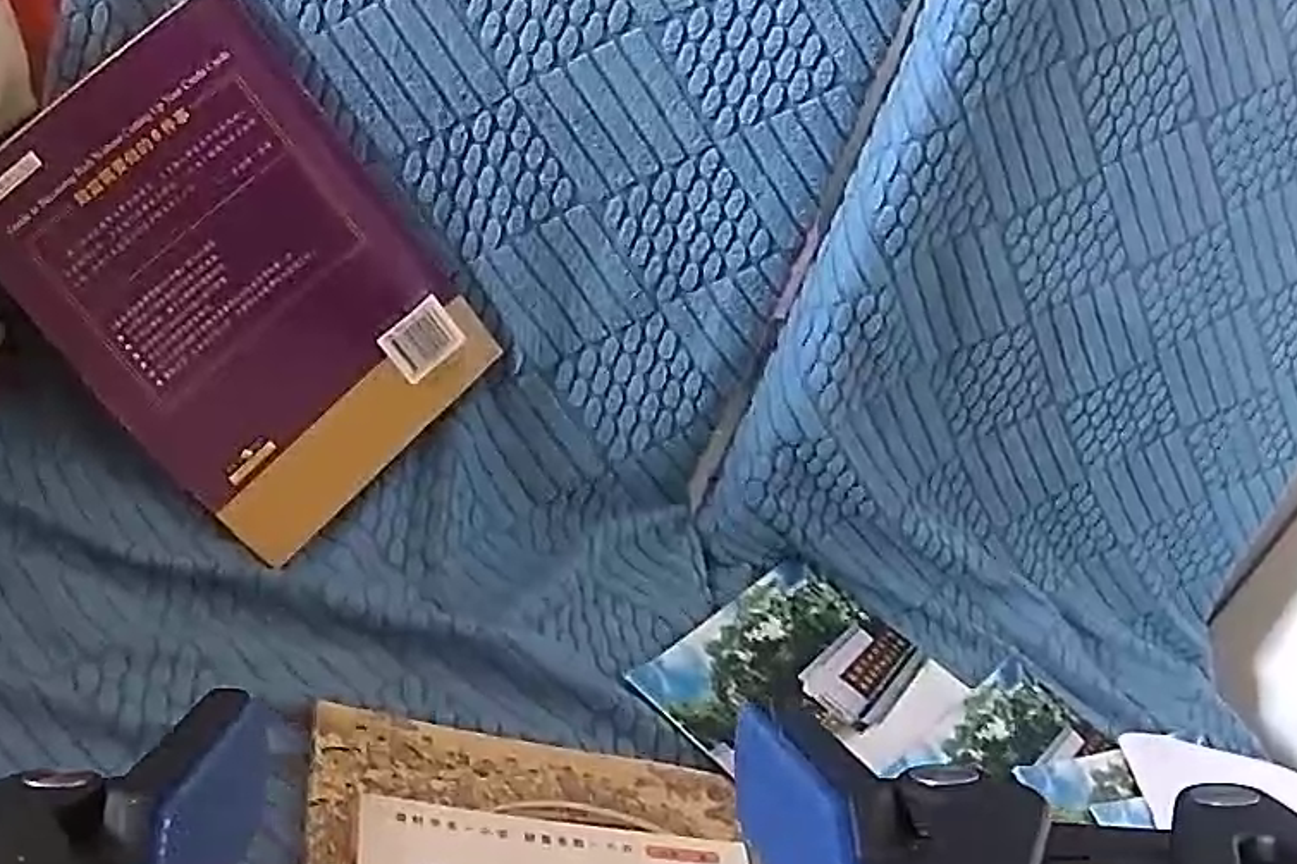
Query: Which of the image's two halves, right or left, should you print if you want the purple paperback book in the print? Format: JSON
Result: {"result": "left"}
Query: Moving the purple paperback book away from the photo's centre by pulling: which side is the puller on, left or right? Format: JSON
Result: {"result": "left"}
